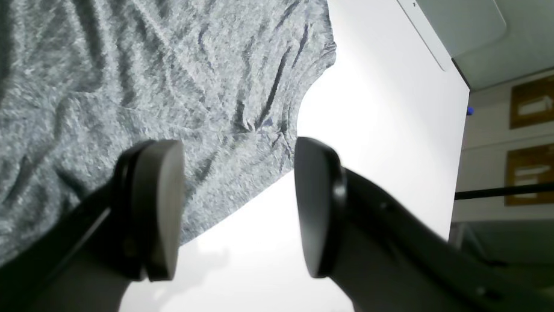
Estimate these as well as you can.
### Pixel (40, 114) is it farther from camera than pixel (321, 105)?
no

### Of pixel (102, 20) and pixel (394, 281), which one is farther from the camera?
pixel (102, 20)

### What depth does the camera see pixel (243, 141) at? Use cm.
roughly 32.9 cm

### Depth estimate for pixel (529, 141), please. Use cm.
roughly 157.0 cm

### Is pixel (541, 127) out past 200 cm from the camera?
no

